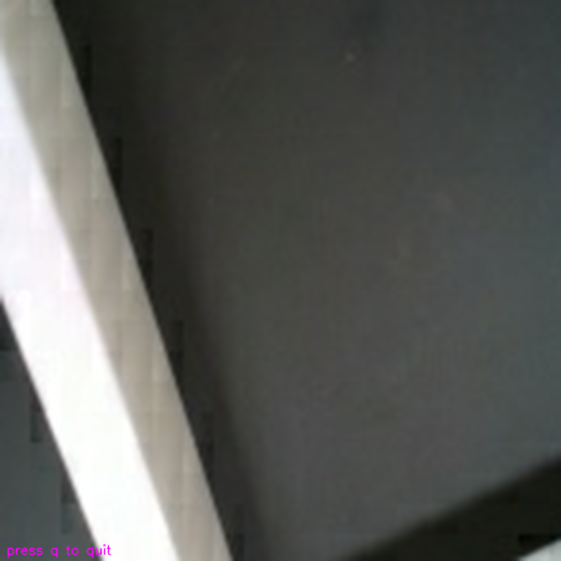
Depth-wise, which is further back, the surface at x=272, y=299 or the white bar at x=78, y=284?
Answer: The surface at x=272, y=299
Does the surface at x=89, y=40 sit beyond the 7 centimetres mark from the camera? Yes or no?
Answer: Yes
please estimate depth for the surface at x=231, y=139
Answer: 16.7 centimetres
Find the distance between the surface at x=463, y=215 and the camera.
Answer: 17.1 centimetres
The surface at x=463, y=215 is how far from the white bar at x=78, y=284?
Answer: 10.5 centimetres
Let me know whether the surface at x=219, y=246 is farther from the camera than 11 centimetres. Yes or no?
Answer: Yes
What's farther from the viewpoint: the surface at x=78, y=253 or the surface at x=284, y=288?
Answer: The surface at x=284, y=288
